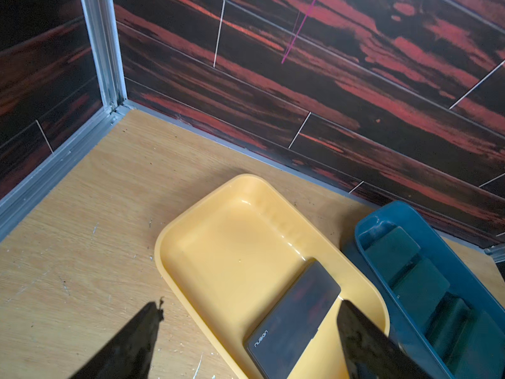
Q: In this picture, how far from the camera is the black pencil case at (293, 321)? No need to be exact. Write numbers in words.
A: Thirty-four centimetres.
Q: How far apart sideways are the gripper tips and the black pencil case, and in what direction? No need to be exact. Write numbers in words.
A: Right: eight centimetres.
Q: Should the arm shift up or down, in the image from its camera, to be aimed at the black pencil case?
A: Down.
